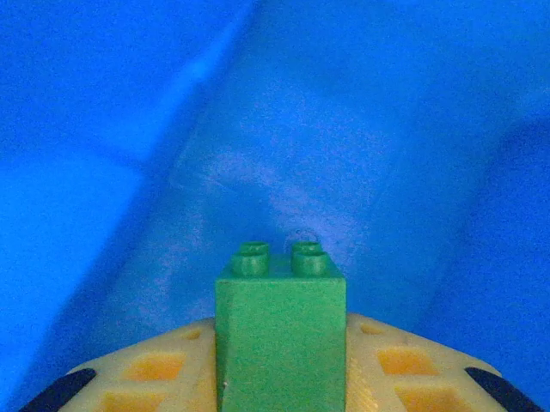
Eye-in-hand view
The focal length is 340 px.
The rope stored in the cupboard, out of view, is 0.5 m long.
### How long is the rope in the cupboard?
The rope in the cupboard is 0.5 m long.

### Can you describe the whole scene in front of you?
A green toy brick with four round studs on top is held between two yellow gripper fingers with cut-out openings. Behind it is a smooth blue surface with lighter and darker bands. Nothing else is in view.

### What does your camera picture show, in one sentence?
My gripper's yellow fingers are holding a green studded toy brick against a plain blue background.

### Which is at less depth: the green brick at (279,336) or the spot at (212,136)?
The green brick at (279,336).

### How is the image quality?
Grainy and slightly soft.

